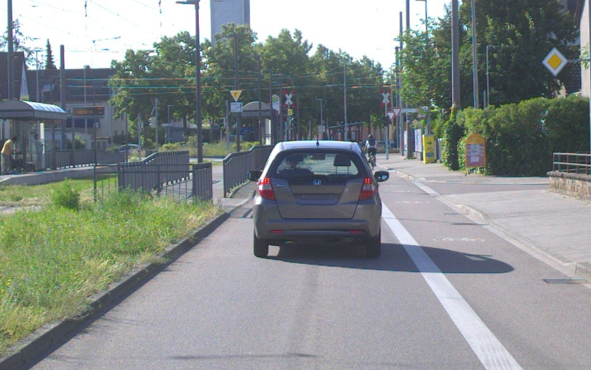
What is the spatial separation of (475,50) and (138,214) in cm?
5043

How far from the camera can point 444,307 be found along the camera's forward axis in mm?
15005

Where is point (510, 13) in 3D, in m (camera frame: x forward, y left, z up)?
(73.09, -9.75, 7.70)

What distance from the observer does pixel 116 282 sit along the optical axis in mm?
15839

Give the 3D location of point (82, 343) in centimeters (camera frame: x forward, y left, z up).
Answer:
(1227, 160, -119)

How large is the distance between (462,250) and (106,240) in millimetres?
5182

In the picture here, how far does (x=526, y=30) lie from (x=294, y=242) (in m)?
52.4

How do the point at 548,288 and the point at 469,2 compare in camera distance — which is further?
the point at 469,2

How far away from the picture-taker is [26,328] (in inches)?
479

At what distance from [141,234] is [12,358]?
9887mm

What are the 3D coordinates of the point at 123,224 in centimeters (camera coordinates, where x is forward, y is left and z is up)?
(2177, 230, -53)

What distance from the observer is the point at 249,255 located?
2100 cm

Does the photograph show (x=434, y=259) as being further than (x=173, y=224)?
No

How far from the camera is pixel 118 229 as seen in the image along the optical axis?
21.6 metres

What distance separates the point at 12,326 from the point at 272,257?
8632 mm

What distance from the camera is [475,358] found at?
38.0 feet

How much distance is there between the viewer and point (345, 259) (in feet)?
66.7

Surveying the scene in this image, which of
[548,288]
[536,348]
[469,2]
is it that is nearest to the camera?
[536,348]

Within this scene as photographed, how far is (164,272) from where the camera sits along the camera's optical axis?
18.3 m

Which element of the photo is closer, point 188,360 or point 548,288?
point 188,360

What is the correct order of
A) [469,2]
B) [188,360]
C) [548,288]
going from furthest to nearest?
[469,2]
[548,288]
[188,360]

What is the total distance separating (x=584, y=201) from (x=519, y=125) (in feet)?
73.0

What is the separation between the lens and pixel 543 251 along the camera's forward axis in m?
22.4
